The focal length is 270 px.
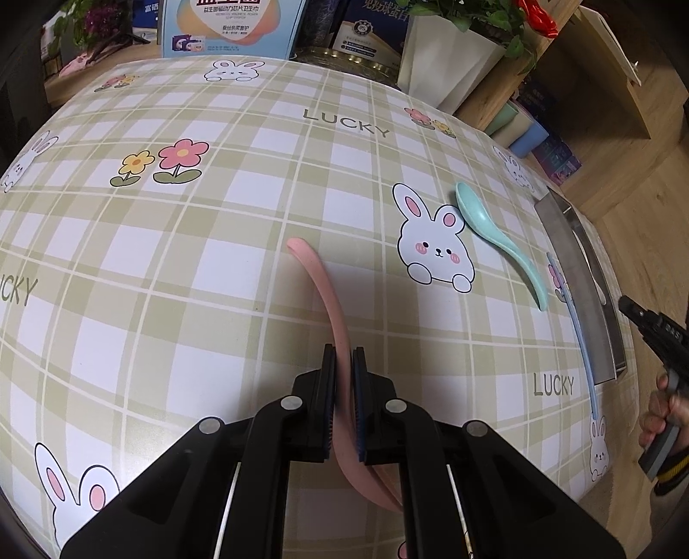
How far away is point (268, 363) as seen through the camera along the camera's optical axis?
0.392ft

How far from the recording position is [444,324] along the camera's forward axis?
0.529 ft

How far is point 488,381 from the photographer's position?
0.503 ft

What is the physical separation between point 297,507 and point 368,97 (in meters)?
0.403

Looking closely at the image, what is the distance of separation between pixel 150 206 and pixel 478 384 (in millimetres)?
244

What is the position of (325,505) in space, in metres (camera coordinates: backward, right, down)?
(-0.096, -0.008, 0.106)

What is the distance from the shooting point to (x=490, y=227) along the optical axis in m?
0.209

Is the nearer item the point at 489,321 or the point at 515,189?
the point at 489,321

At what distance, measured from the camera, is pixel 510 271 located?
0.213 m

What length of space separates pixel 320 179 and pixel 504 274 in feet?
0.582

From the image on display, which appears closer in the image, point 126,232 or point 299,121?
point 126,232

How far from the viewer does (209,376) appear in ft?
0.353

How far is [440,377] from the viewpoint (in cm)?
14.4

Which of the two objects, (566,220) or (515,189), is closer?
(566,220)

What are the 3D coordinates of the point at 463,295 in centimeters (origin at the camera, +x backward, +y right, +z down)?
(-17.8, 8.7, 0.7)

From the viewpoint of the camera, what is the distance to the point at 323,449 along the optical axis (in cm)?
6.3

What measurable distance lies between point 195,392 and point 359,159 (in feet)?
0.676
